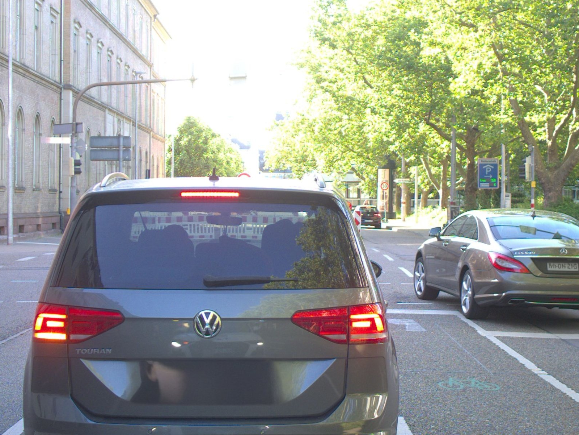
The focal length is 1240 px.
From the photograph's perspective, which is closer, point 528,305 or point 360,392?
point 360,392

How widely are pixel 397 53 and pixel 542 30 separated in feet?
42.4

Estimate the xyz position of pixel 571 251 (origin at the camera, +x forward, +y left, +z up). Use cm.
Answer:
(1491, -338, -40)

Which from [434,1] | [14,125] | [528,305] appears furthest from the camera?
[434,1]

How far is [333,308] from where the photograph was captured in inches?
211

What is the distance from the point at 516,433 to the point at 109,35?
5164 centimetres

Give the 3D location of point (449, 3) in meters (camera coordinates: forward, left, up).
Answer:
(42.13, -5.42, 7.21)

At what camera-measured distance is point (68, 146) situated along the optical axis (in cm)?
4944

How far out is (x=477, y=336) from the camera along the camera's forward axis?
14.2 m

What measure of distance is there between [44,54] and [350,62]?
25673 mm

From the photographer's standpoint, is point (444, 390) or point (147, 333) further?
point (444, 390)

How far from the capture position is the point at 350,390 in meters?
5.37

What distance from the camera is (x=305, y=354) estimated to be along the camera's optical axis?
533 cm

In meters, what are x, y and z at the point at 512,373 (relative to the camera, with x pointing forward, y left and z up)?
(11.20, -2.01, -1.39)

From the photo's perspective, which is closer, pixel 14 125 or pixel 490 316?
pixel 490 316

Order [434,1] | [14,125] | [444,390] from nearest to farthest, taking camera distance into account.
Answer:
1. [444,390]
2. [14,125]
3. [434,1]

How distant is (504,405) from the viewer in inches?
368

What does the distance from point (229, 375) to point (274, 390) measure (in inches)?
8.0

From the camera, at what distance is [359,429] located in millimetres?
5412

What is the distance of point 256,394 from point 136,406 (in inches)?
20.4

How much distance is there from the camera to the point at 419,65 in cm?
5843

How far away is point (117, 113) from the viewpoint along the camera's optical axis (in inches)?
2376

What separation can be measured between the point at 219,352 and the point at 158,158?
74205mm
